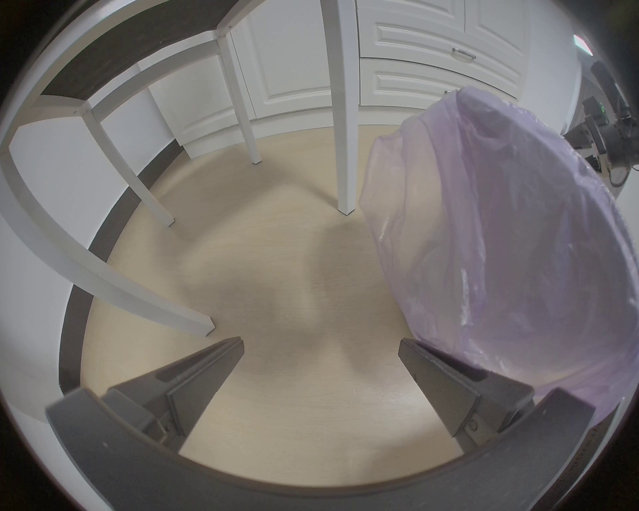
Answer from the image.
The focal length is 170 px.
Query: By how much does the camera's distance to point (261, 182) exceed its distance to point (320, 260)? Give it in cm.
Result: approx. 14.5 cm
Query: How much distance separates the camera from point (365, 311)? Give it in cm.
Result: approx. 23.6 cm
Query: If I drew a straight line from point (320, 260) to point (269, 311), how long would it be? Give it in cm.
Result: approx. 11.5 cm
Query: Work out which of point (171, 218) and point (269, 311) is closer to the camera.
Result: point (269, 311)
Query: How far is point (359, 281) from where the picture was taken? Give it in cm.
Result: approx. 25.9 cm
